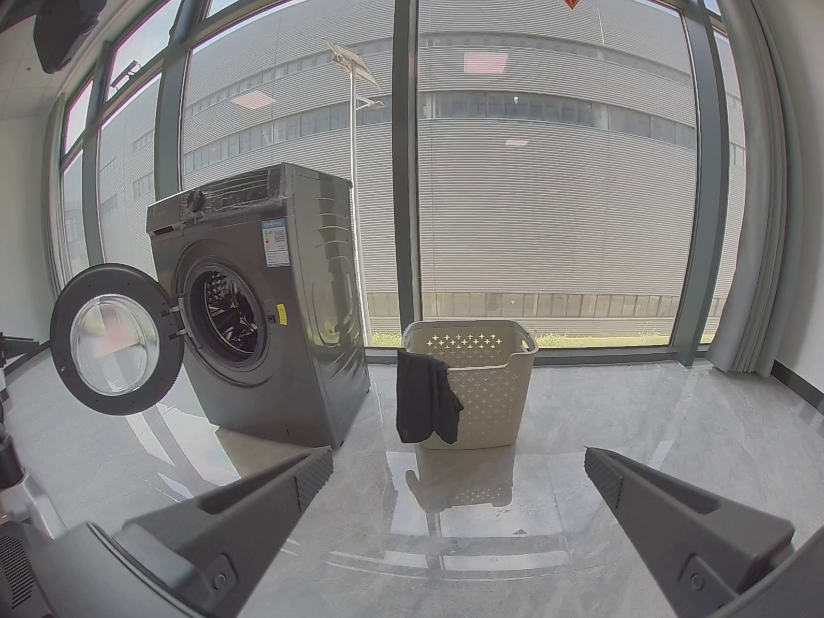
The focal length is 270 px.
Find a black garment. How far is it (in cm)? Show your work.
Pixel: (427, 396)
Endpoints: (396, 395), (457, 396)
Apparent size = sqrt((457 - 396)**2 + (396 - 395)**2) = 61 px
Physical size ~ 16.2 cm
Depth = focal length * physical size / apparent size = 270 * 16.2 / 61 = 71.7 cm
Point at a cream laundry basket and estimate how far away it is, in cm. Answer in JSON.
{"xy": [478, 379], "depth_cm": 69.9}
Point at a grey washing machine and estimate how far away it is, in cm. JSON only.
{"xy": [264, 300], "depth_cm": 60.1}
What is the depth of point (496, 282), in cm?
120.8
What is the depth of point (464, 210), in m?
1.10
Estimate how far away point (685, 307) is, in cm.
118.0
